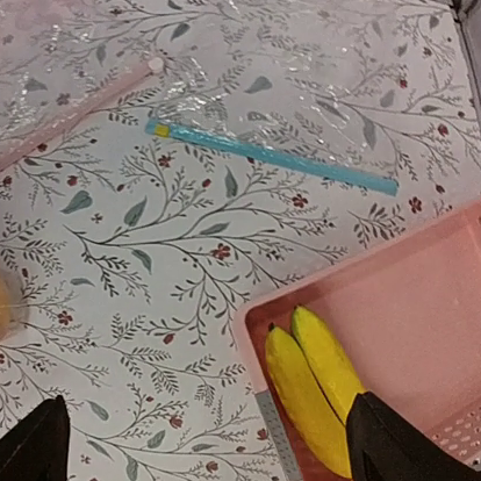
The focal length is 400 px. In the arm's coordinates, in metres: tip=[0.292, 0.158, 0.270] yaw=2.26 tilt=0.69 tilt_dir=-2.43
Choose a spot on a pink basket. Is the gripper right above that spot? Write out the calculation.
Pink basket: pixel (442, 334)
Going straight down, the gripper lands at: (214, 346)
Offset right in the picture: about 0.229 m
Offset up in the picture: about -0.008 m (measured in the arm's xy plane; from this camera angle, the point appears above the landing spot)
Picture right, in the arm's axes = (cos(yaw), sin(yaw)) = (cos(2.26), sin(2.26)) = (-0.636, 0.772)
Picture up, in the arm's axes = (-sin(yaw), cos(yaw)) = (-0.772, -0.636)
Move = offset right * picture right + offset up * picture up = 0.229 * (-0.636, 0.772) + (-0.008) * (-0.772, -0.636) = (-0.139, 0.182) m
New position = tip + move = (0.292, 0.158) + (-0.139, 0.182) = (0.153, 0.340) m
Length of the move = sqrt((-0.139)^2 + 0.182^2) = 0.229 m
Lined up (within 0.02 m)? 0.229 >= 0.02, so no
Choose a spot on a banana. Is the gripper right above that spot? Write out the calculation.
Banana: pixel (308, 409)
Going straight down, the gripper lands at: (214, 346)
Offset right in the picture: about 0.076 m
Offset up in the picture: about -0.055 m
Picture right, in the arm's axes = (cos(yaw), sin(yaw)) = (cos(2.26), sin(2.26)) = (-0.636, 0.772)
Picture up, in the arm's axes = (-sin(yaw), cos(yaw)) = (-0.772, -0.636)
Move = offset right * picture right + offset up * picture up = 0.076 * (-0.636, 0.772) + (-0.055) * (-0.772, -0.636) = (-0.006, 0.094) m
New position = tip + move = (0.292, 0.158) + (-0.006, 0.094) = (0.286, 0.252) m
Length of the move = sqrt((-0.006)^2 + 0.094^2) = 0.094 m
Lined up (within 0.02 m)? 0.094 >= 0.02, so no
